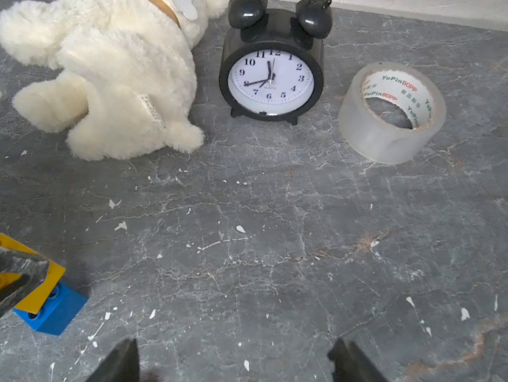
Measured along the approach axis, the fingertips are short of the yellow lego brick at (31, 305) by 85 millimetres.
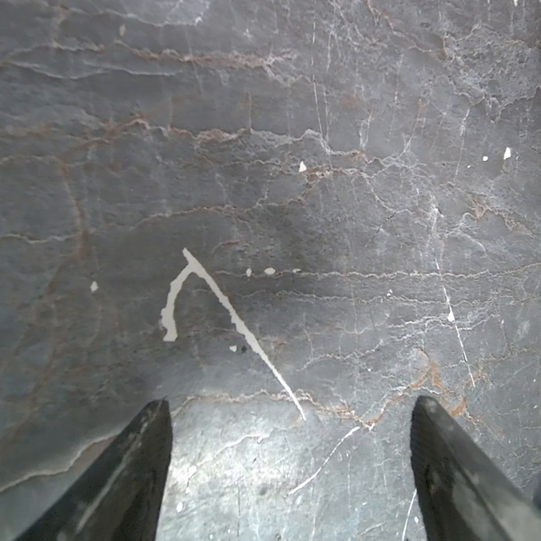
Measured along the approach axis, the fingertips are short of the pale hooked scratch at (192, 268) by 29 millimetres.
